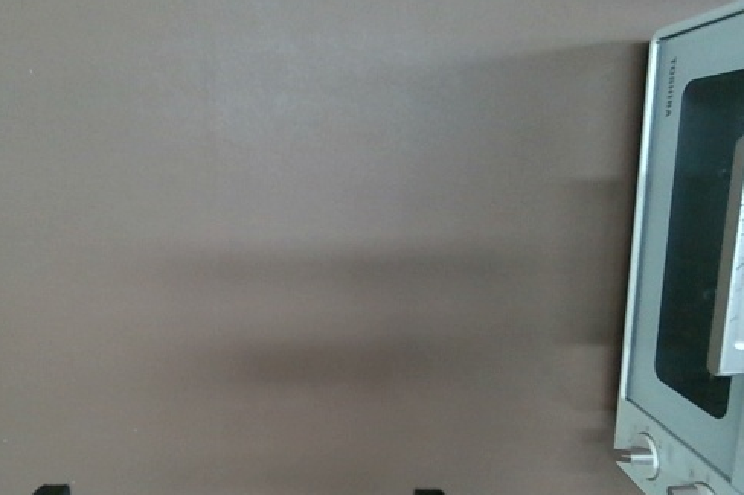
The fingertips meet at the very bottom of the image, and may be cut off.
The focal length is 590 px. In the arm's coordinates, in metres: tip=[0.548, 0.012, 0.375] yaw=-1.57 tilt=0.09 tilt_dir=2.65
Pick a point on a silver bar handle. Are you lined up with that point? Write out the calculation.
Silver bar handle: pixel (738, 326)
Spot straight below the gripper: (298, 261)
Gap right in the image ≈ 0.252 m
Gap up in the image ≈ -0.009 m
Image right, in the arm's axes = (cos(yaw), sin(yaw)) = (cos(-1.57), sin(-1.57)) = (0.001, -1.000)
Image up, in the arm's axes = (-sin(yaw), cos(yaw)) = (1.000, 0.001)
Move = gap right × image right + gap up × image up = 0.252 × (0.001, -1.000) + (-0.009) × (1.000, 0.001) = (-0.009, -0.252) m
New position = tip + move = (0.548, 0.012) + (-0.009, -0.252) = (0.539, -0.240) m
Distance to move = √((-0.009)² + (-0.252)²) = 0.252 m
Lined up (within 0.02 m)? 0.252 ≥ 0.02, so no
